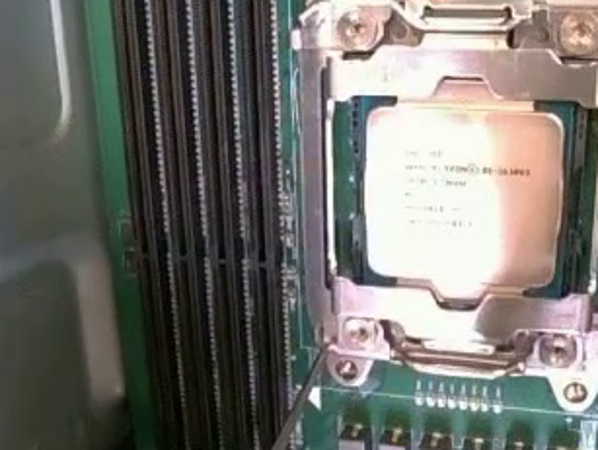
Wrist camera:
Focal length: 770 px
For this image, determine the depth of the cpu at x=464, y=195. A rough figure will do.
16 cm
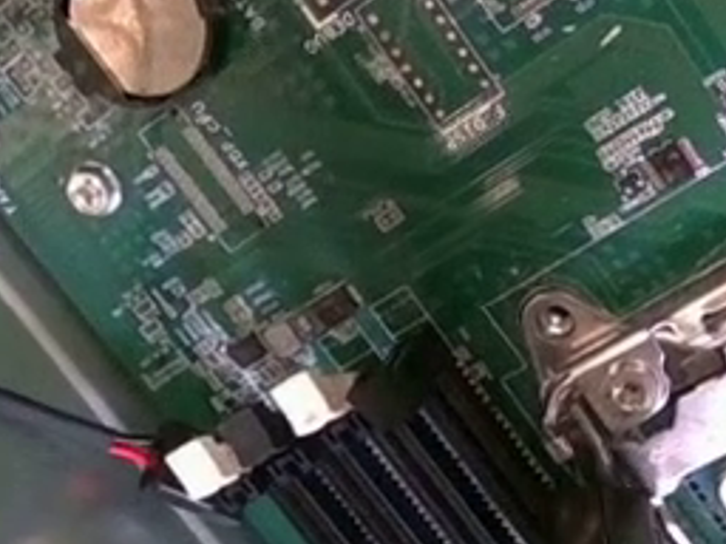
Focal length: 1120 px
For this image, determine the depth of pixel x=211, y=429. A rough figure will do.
16 cm
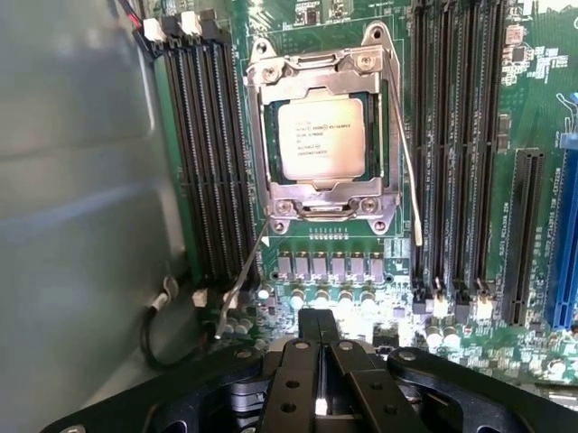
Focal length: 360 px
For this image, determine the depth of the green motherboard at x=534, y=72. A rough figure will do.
16 cm
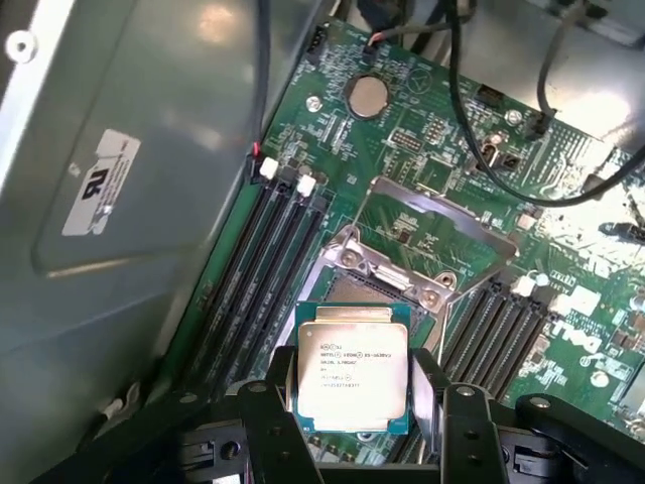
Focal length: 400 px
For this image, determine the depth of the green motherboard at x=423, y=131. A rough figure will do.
20 cm
